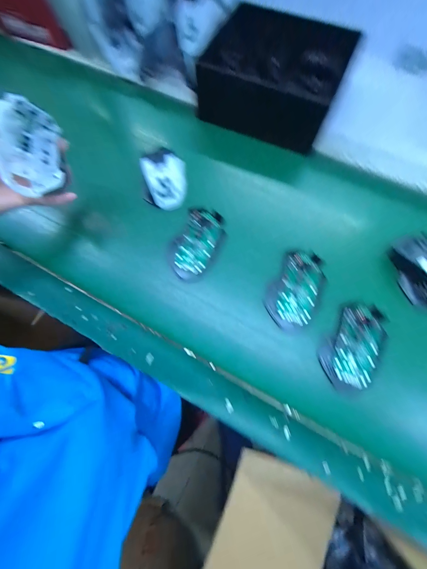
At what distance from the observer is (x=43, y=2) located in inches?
16.94

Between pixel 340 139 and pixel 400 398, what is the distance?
1.854 ft

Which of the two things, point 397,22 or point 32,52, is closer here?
point 32,52

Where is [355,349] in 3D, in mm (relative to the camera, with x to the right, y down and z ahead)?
(187, 86, 290)

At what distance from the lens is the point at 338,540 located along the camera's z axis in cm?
46.3

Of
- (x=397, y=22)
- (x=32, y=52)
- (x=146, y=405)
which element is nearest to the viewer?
(x=146, y=405)

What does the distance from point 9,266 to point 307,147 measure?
0.54 meters

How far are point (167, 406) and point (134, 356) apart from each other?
149 mm

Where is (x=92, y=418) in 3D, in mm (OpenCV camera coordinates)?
(-126, 139, 229)

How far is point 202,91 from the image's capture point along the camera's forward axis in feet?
1.20

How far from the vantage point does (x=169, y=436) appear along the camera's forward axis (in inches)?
15.10

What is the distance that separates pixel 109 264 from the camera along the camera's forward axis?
0.44 m

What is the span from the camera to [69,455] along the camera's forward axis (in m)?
0.19

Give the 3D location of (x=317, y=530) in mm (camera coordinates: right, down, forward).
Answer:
(155, 368, 329)

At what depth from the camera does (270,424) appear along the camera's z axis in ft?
0.91

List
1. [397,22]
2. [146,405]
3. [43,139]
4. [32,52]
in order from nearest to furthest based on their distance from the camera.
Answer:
1. [43,139]
2. [146,405]
3. [32,52]
4. [397,22]

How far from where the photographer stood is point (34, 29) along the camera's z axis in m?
0.54

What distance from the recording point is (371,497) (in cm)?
25.7

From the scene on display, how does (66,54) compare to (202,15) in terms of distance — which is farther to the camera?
(66,54)

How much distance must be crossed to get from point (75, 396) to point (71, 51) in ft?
2.50

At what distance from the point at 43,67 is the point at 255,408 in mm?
815

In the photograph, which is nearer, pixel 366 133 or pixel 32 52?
pixel 366 133

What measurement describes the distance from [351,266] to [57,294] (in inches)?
20.38
